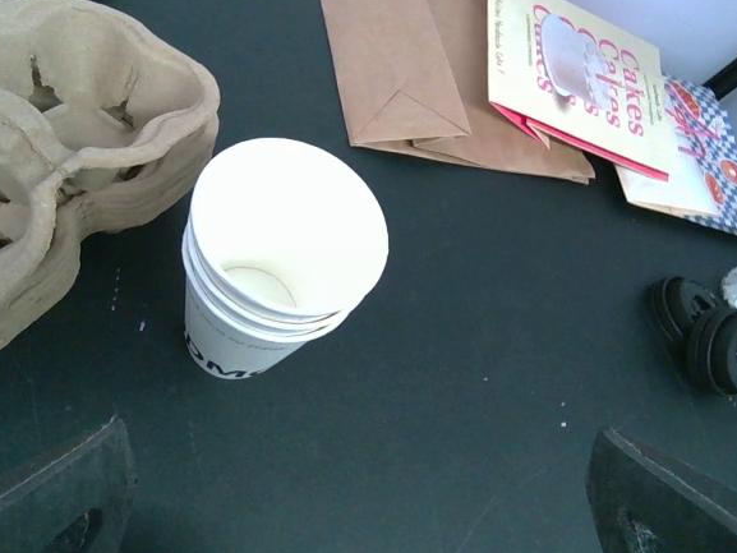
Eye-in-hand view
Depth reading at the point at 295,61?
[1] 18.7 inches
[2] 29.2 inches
1
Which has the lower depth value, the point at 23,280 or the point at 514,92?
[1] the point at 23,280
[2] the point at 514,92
1
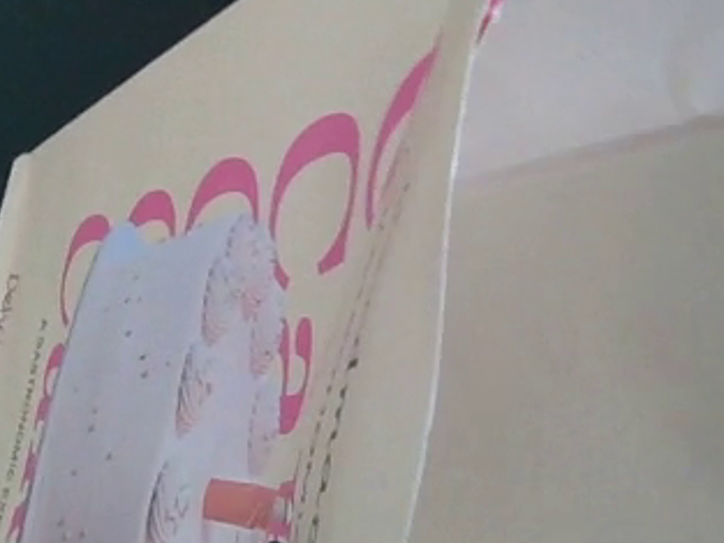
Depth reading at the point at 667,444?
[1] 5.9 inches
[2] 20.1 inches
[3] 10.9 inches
3
